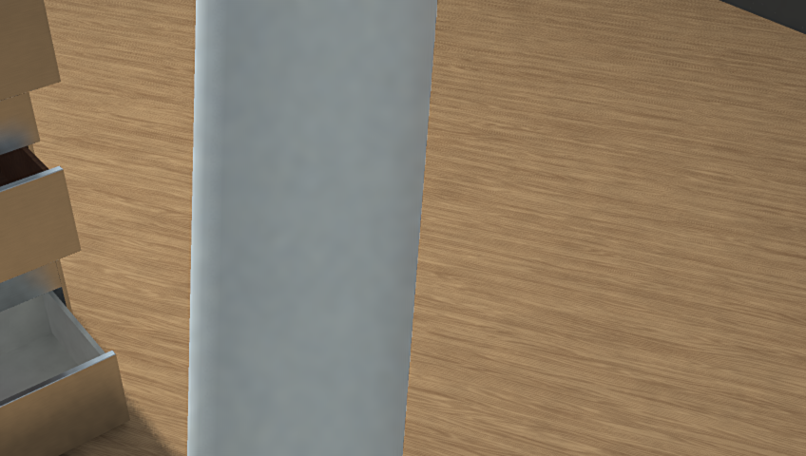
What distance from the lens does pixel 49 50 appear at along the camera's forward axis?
138.6 centimetres

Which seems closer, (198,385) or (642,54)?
(198,385)

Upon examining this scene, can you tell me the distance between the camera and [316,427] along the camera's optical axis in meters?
0.252

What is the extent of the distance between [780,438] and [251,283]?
5.442ft

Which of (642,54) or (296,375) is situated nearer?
(296,375)

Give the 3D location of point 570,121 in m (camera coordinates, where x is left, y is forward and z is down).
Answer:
(-0.389, 2.567, -0.248)

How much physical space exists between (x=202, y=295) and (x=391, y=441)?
0.058 meters

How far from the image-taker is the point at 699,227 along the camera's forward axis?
7.266 feet

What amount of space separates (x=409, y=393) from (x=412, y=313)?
1592 mm

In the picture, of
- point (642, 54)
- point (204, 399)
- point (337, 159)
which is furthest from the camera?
point (642, 54)

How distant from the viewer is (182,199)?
2.318 meters

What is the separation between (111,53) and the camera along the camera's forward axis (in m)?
2.877

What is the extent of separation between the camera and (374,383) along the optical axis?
25.6cm

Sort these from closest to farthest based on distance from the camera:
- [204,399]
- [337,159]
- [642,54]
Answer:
[337,159]
[204,399]
[642,54]

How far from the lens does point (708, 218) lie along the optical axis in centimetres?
223.9

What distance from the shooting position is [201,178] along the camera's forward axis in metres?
0.249

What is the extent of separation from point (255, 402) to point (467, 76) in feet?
8.347

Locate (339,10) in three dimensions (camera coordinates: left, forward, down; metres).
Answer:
(0.013, 0.227, -0.045)

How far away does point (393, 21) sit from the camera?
23.3 cm

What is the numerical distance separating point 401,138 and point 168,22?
114.66 inches

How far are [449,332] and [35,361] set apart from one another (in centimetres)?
71.6

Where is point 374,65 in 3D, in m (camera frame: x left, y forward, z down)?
(0.006, 0.233, -0.034)
